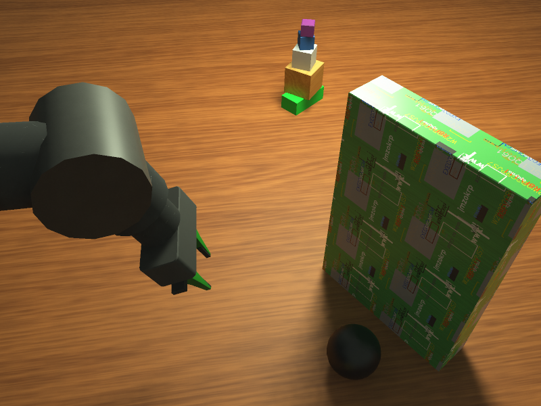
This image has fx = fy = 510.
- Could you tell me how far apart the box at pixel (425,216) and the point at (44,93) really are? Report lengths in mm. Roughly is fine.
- Looks like 862mm.
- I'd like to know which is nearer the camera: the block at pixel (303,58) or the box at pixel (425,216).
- the box
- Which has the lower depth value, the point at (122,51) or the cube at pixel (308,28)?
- The cube at pixel (308,28) is closer.
